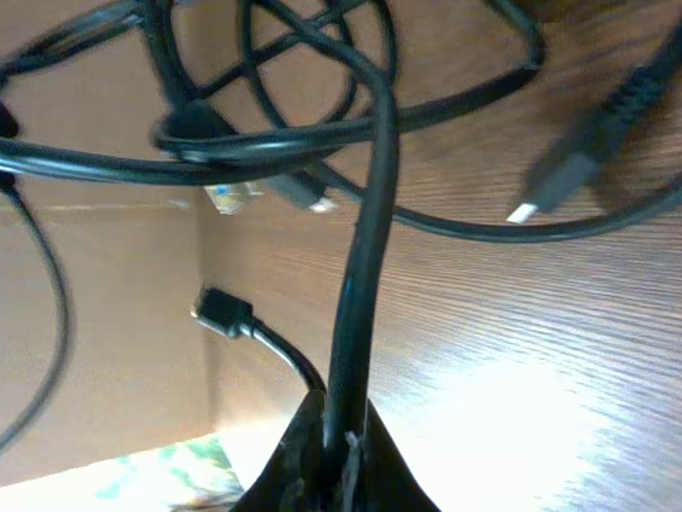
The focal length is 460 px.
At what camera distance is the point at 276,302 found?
1.649ft

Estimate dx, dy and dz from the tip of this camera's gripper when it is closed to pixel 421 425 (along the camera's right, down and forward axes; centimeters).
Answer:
(4.4, 5.9, 15.8)

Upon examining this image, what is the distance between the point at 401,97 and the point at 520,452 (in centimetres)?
18.3

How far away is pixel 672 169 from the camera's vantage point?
0.127 metres

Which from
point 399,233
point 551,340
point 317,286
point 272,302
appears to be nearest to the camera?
point 551,340

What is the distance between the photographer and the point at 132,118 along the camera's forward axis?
73.5 cm

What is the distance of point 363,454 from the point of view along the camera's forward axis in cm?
6.7

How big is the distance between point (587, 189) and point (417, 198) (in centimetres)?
10.2

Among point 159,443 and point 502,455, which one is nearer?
point 502,455

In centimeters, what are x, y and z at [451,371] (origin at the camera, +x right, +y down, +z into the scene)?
(5.4, 5.7, 22.6)

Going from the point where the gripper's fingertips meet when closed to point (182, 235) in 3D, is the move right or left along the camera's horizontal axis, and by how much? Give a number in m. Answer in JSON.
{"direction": "left", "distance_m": 0.265}

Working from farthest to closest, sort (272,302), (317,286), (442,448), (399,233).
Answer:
(272,302), (317,286), (399,233), (442,448)

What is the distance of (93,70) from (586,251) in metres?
0.774

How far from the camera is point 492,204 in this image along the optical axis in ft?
0.631

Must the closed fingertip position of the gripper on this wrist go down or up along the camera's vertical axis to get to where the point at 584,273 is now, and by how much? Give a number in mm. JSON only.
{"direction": "up", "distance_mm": 28}

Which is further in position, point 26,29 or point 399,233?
point 26,29

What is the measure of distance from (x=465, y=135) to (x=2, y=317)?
0.724 m

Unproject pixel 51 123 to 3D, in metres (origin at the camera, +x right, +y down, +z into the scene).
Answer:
(-0.431, -0.198, 0.683)

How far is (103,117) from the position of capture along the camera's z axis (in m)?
0.714

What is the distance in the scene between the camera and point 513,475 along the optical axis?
0.625 ft

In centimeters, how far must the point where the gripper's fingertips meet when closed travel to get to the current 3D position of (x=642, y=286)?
10.2

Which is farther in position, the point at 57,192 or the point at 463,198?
the point at 57,192

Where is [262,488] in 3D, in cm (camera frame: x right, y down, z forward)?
(-1.0, 3.0, 5.9)

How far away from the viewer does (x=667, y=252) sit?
5.09 inches

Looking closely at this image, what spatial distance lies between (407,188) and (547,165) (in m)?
0.100

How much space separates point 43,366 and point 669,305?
79.3 cm

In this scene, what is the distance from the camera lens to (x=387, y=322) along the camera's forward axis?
0.282m
